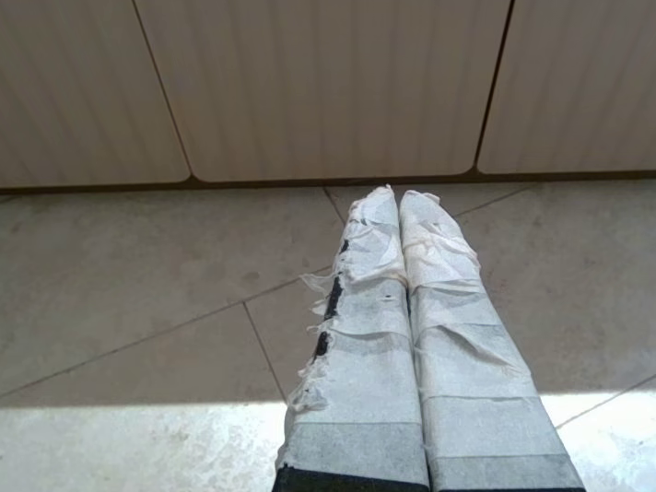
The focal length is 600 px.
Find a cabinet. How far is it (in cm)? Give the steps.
Location: (328, 38)
Edge pixels: (150, 45), (497, 45)
Size in pixels = 497 - 150 = 347 px
Actual size ~ 41.8 cm
Distance from the camera = focal length * actual size / size in pixels = 600 * 41.8 / 347 = 72.3 cm
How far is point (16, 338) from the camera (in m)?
0.83
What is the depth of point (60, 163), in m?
0.88
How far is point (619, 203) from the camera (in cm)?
95.9
